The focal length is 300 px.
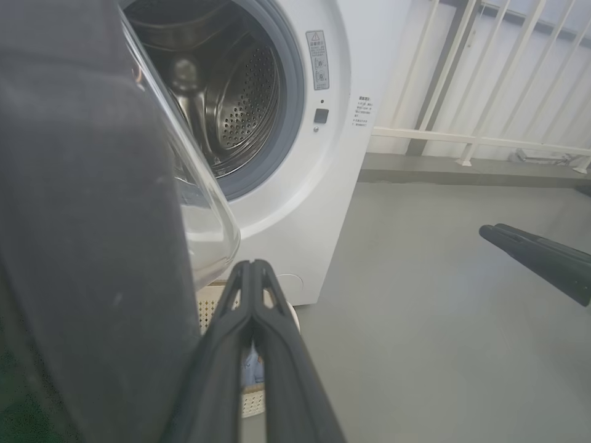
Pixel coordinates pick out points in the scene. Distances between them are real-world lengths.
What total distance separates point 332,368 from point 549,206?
5.107 ft

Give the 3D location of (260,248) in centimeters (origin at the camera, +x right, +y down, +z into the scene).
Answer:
(-7.0, 5.2, 59.5)

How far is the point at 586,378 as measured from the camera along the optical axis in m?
0.75

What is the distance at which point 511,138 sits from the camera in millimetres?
1613

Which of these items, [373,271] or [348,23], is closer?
[348,23]

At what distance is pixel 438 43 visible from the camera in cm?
135.8

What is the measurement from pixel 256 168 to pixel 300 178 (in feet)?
0.27

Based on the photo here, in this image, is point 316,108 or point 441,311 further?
point 441,311

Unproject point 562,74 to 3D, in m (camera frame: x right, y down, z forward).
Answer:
(1.202, -0.663, 1.456)

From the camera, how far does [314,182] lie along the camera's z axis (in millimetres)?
548

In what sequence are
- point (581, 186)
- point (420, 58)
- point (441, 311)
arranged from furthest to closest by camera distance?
point (581, 186) > point (420, 58) > point (441, 311)

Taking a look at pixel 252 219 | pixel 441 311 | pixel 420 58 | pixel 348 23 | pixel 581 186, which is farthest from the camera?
pixel 581 186

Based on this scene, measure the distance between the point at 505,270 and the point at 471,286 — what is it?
0.644 ft

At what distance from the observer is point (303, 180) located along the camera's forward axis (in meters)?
0.55

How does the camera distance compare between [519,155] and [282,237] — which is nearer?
[282,237]

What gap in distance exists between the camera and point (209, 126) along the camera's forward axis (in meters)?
0.76

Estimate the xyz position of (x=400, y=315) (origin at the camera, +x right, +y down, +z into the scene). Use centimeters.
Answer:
(25.7, 23.5, 80.9)

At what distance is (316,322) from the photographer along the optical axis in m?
0.74

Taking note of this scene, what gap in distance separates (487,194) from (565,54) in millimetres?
678

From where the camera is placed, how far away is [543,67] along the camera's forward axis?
141.1 cm

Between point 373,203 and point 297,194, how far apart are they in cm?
82.7

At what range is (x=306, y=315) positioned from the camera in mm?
744

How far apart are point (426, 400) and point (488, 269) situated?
591 mm
